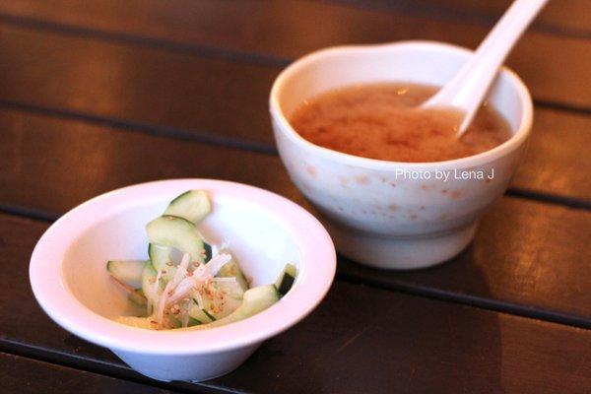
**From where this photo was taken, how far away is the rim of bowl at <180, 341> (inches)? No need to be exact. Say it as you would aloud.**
Eighteen inches

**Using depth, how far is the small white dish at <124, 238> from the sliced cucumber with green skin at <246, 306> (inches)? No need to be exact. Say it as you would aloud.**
Three inches

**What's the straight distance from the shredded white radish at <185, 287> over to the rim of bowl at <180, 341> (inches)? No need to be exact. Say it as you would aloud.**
Two inches

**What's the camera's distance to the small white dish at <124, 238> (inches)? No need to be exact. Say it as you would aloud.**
Twenty-one inches

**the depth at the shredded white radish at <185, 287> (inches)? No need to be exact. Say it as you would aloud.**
Twenty inches

